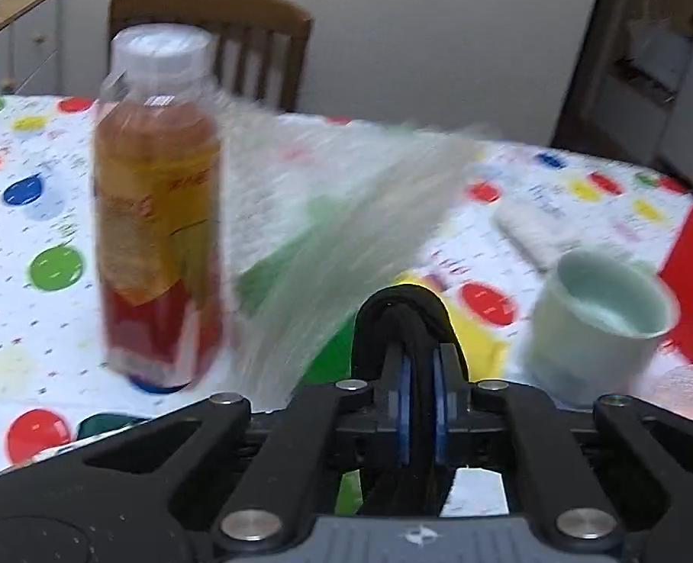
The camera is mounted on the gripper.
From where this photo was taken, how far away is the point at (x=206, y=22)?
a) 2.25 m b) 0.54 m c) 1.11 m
c
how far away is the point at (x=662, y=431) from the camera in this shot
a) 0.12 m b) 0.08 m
b
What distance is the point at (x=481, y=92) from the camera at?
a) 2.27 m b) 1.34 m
b
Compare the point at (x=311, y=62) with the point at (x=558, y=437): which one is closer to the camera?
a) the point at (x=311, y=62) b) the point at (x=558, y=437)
b
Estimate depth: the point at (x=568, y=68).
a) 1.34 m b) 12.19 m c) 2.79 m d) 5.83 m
a
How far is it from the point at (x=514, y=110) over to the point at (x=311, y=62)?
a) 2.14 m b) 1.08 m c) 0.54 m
c
